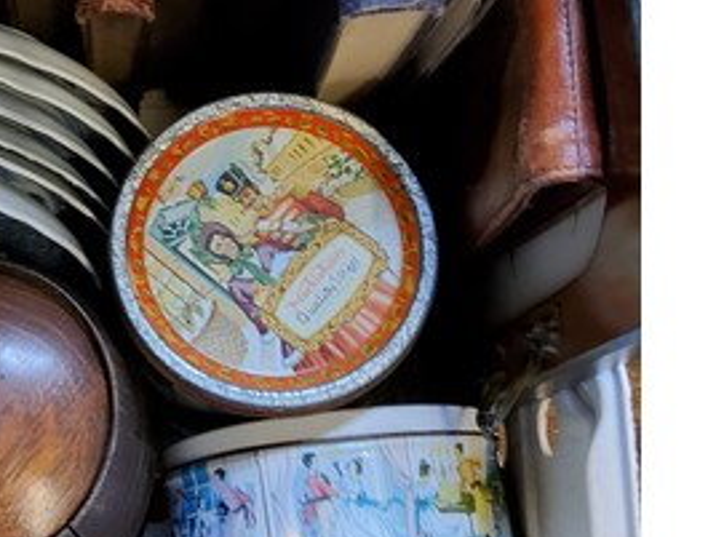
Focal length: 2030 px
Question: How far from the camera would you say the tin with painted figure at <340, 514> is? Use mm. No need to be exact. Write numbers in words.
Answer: eight hundred four millimetres

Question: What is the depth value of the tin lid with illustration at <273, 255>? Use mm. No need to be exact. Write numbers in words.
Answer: eight hundred forty-five millimetres

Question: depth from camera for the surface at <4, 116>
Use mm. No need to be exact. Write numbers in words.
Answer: eight hundred two millimetres

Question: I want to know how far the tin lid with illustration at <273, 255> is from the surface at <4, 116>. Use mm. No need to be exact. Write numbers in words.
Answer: one hundred thirty-two millimetres

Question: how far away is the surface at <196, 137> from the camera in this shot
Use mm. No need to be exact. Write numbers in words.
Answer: eight hundred fifty-nine millimetres

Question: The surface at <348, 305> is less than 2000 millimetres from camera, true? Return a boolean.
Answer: true

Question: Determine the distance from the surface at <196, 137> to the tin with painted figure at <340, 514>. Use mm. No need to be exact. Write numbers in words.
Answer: one hundred sixty-five millimetres

